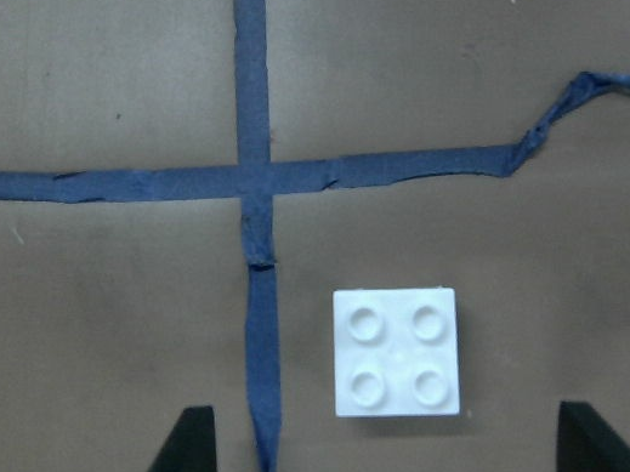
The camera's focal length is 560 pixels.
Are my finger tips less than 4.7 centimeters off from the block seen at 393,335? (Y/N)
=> Y
